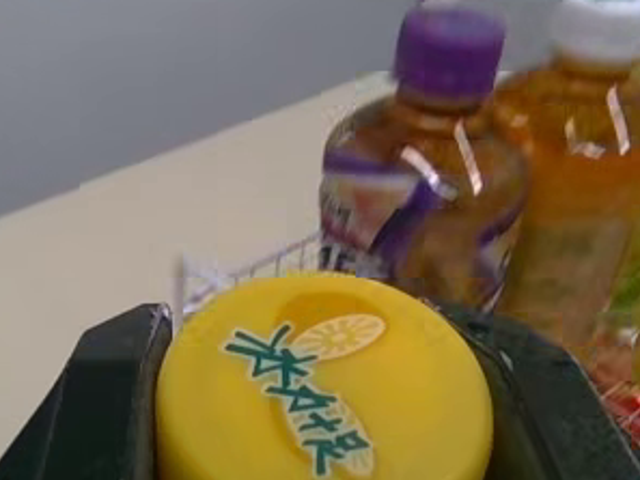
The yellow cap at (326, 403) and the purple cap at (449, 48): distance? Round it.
18 cm

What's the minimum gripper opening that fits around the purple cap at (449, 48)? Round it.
3 cm

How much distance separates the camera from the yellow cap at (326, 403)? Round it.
8 cm

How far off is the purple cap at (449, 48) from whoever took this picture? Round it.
23 cm

